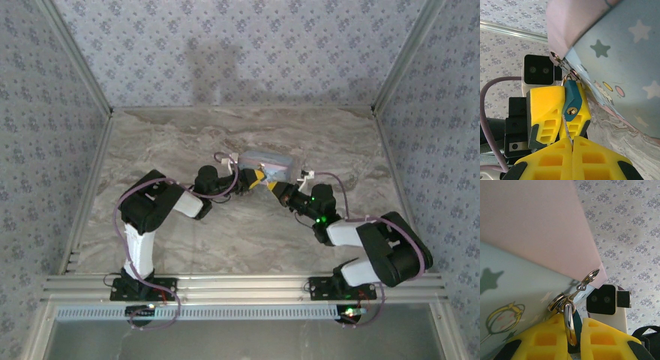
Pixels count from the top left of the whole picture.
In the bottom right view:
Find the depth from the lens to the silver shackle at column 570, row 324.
About 6.9 centimeters.

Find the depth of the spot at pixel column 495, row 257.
About 3.4 centimeters.

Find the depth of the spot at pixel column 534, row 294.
About 5.5 centimeters.

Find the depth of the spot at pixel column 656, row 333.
About 23.4 centimeters.

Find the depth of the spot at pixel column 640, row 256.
About 61.2 centimeters.

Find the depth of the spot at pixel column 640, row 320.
About 64.6 centimeters.

